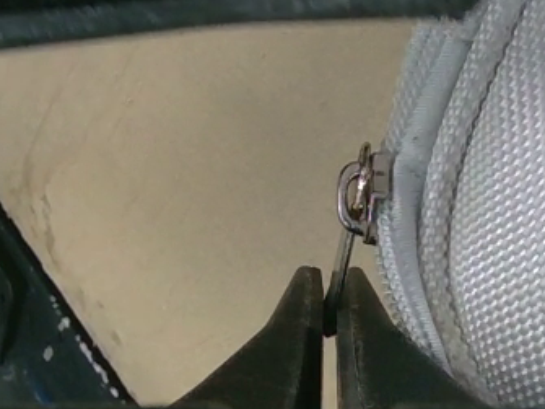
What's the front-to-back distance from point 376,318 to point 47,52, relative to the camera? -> about 10.2 inches
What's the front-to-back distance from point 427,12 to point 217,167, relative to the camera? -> about 8.0 inches
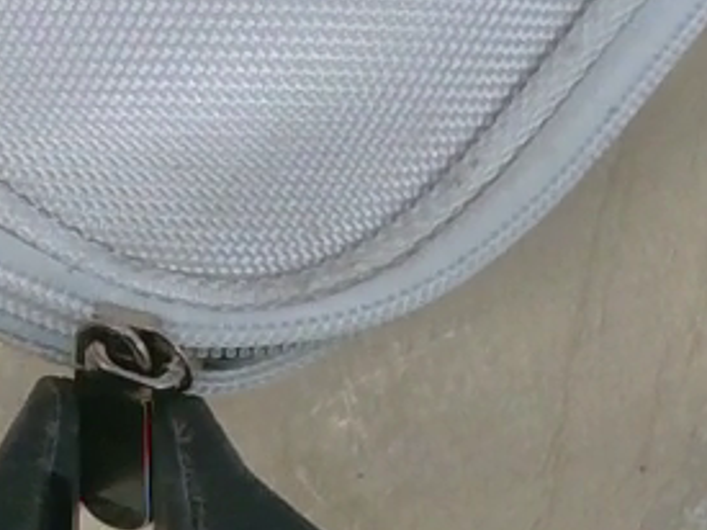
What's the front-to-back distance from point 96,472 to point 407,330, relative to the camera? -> about 4.2 inches
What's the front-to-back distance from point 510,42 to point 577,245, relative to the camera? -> about 4.4 inches
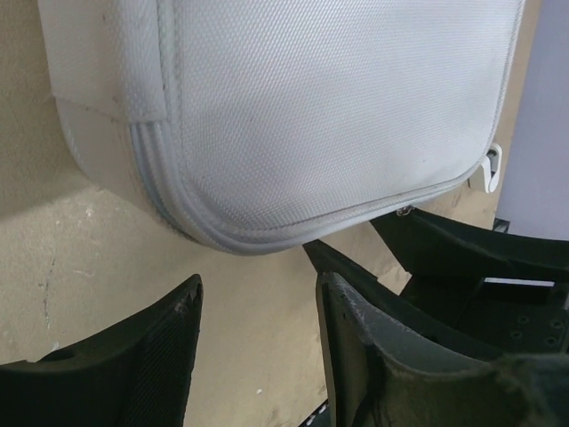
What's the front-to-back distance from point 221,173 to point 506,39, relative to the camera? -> about 4.0 inches
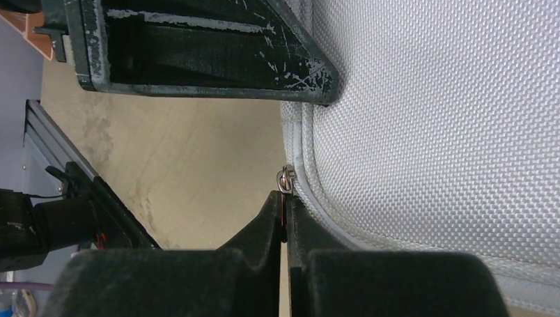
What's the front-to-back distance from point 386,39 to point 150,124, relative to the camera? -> about 8.7 inches
